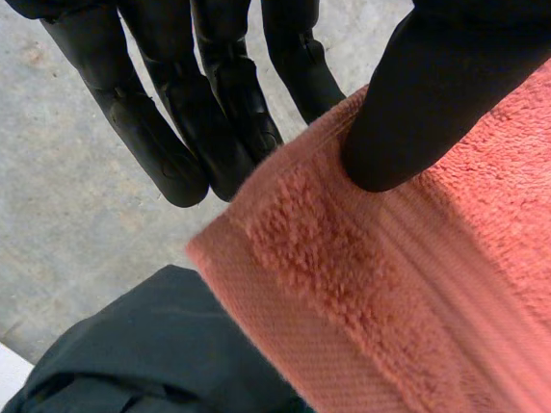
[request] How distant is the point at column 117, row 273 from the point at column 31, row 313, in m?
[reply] about 0.138 metres
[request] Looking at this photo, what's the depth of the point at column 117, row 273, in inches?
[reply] about 24.4 inches
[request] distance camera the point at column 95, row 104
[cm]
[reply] about 54.9 centimetres
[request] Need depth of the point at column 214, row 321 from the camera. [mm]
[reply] about 284 millimetres
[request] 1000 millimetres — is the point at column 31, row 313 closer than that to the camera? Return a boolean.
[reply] true
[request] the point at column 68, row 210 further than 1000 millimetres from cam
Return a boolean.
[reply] false
